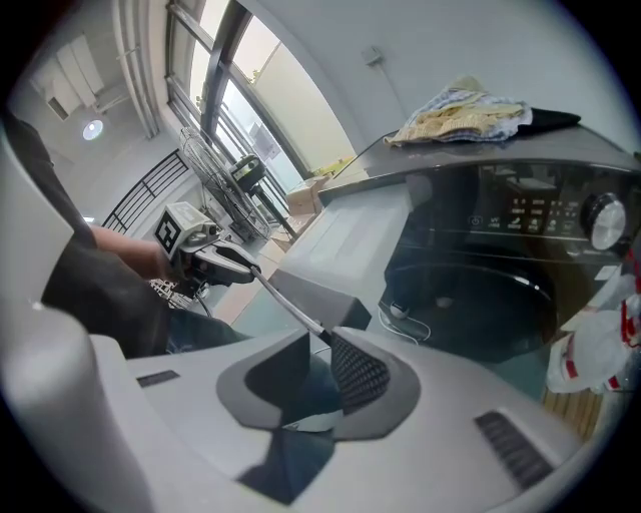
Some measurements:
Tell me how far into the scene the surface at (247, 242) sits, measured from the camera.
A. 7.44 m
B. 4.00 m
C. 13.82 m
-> B.
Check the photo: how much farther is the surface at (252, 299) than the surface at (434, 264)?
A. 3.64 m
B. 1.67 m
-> B.
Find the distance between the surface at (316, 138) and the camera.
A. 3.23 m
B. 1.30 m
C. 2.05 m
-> B.
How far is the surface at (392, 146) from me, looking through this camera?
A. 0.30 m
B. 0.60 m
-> A.
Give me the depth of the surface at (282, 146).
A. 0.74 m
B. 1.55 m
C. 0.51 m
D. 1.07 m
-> B.
